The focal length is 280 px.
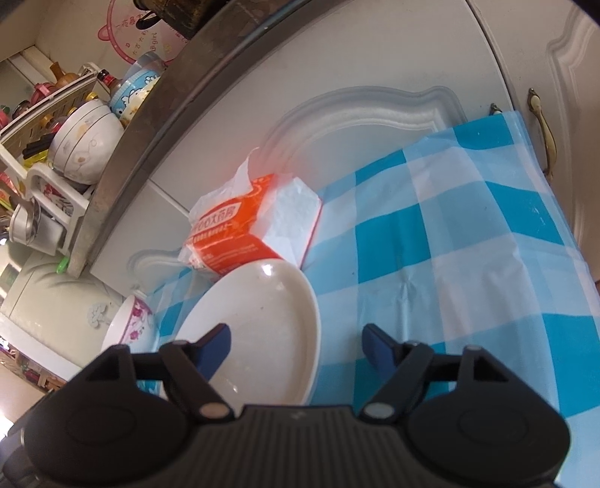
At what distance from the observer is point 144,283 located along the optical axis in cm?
51.5

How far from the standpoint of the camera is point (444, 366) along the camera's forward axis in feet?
0.263

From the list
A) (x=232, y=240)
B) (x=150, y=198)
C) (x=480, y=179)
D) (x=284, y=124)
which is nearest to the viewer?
(x=480, y=179)

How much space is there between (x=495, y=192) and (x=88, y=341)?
0.819 meters

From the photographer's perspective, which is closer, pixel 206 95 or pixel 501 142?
pixel 501 142

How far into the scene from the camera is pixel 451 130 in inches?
8.28

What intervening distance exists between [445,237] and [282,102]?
0.605 feet

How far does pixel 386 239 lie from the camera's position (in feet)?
0.636

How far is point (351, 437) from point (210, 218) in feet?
0.764

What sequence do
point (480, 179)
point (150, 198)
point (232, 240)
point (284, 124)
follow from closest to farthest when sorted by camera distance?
point (480, 179), point (232, 240), point (284, 124), point (150, 198)

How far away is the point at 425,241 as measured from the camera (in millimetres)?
170

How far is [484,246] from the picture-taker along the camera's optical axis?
138 millimetres

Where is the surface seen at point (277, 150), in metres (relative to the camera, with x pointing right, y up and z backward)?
(-0.021, 0.113, -0.266)

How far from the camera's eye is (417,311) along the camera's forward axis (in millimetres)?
148

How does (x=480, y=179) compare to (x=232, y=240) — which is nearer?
(x=480, y=179)

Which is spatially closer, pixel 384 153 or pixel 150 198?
pixel 384 153

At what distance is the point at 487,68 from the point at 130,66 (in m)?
0.918

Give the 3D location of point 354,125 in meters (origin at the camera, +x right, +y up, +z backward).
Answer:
(0.053, 0.130, -0.238)

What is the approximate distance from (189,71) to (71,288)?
0.653 meters

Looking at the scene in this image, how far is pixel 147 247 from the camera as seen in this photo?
0.423 m

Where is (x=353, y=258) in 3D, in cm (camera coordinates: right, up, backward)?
(4.1, 0.4, -20.6)

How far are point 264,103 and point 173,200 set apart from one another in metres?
0.184

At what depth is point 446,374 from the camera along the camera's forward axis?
3.17 inches
